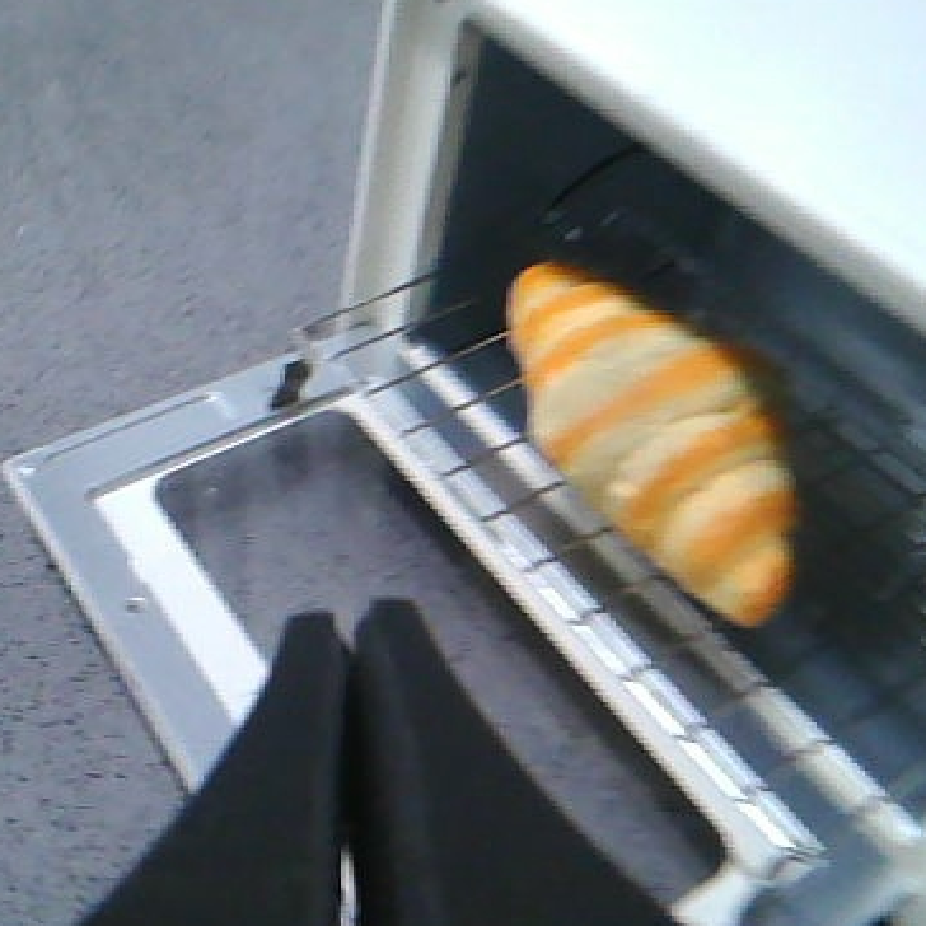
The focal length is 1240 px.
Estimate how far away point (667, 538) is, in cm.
36.9
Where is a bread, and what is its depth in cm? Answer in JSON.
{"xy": [649, 415], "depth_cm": 38.0}
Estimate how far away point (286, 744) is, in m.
0.087
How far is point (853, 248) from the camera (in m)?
0.309
